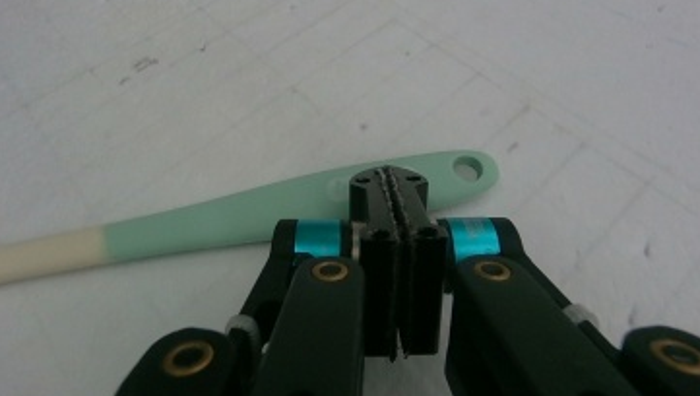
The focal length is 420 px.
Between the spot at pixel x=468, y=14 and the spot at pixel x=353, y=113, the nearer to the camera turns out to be the spot at pixel x=353, y=113.
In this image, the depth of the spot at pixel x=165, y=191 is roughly 4.7 inches.
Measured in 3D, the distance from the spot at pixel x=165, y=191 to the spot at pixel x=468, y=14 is 4.7 inches.
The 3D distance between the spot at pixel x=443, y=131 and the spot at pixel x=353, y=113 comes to 1.1 inches.
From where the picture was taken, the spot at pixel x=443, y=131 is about 5.0 inches away.
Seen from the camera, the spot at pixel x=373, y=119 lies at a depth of 5.1 inches.
